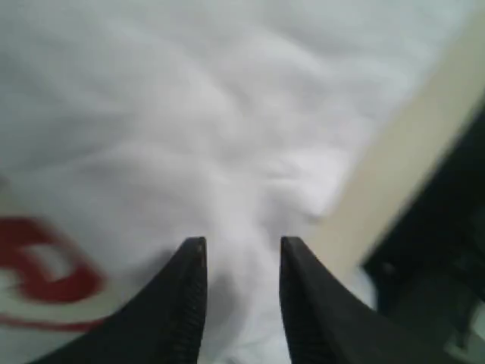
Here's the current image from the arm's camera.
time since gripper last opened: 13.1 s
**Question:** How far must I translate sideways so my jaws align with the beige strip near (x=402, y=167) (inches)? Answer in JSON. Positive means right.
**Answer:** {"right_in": 3.4}

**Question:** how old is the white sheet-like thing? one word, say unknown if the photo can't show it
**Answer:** unknown

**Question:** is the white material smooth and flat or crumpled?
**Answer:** crumpled

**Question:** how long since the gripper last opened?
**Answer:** 13.1 s

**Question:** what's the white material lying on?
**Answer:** It's lying on a beige surface.

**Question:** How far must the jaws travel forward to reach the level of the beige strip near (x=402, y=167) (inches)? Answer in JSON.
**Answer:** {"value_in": 3.5}

